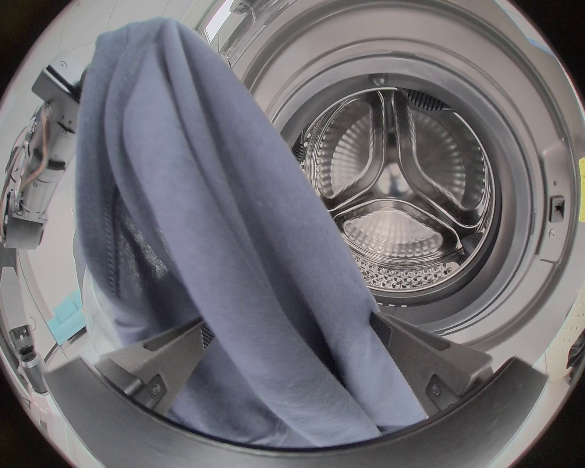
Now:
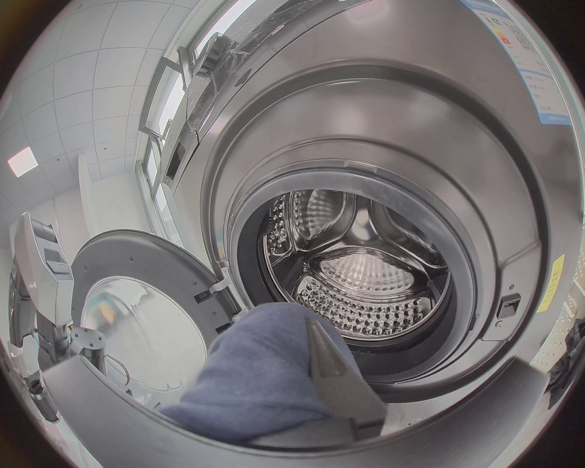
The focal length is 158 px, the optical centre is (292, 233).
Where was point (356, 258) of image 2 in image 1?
[383, 216]
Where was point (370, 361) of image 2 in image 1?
[411, 313]
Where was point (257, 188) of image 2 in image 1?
[296, 89]
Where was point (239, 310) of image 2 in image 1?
hidden
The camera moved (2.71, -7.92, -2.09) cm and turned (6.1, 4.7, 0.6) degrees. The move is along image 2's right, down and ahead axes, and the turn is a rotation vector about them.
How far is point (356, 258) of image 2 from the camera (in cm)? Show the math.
Same point in image 1: (383, 216)
Lens distortion: too large to triangulate
Depth ~ 44.5 cm
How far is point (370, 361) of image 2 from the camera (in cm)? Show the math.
Same point in image 1: (411, 313)
Lens distortion: too large to triangulate
Depth ~ 19.3 cm
